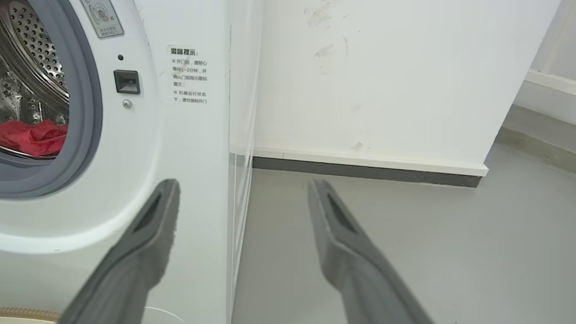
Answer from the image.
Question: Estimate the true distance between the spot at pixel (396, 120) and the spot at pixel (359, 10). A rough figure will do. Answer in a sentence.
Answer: A straight line from the spot at pixel (396, 120) to the spot at pixel (359, 10) would be 315 mm long.

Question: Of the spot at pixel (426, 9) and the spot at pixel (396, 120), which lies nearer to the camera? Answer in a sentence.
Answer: Of the spot at pixel (426, 9) and the spot at pixel (396, 120), nearest the camera position is the spot at pixel (426, 9).

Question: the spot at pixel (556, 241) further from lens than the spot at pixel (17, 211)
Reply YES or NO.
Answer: YES.

